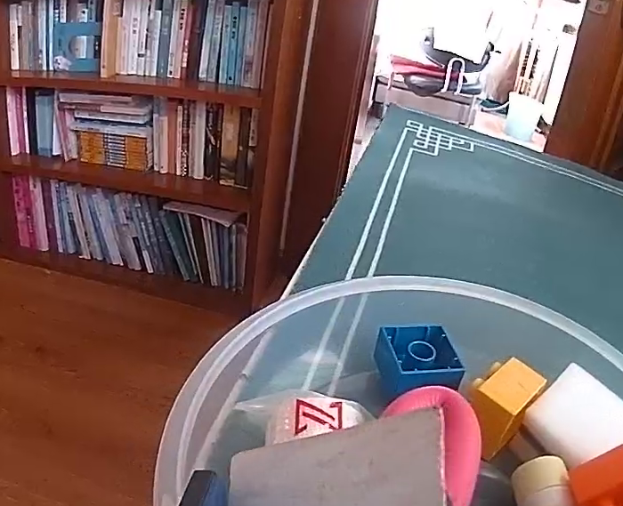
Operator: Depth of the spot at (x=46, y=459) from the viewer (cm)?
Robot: That's 88.7 centimetres.
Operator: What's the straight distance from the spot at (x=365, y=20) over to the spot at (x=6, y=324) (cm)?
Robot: Close to 110.6 centimetres.
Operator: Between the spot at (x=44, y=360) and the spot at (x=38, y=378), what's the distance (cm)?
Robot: Somewhere around 5.6 centimetres.
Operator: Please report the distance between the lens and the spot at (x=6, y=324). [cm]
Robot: Its depth is about 119.0 centimetres.
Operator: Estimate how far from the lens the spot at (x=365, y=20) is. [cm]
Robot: About 118.2 centimetres from the camera.
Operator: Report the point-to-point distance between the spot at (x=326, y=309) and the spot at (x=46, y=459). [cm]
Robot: My estimate is 89.3 centimetres.
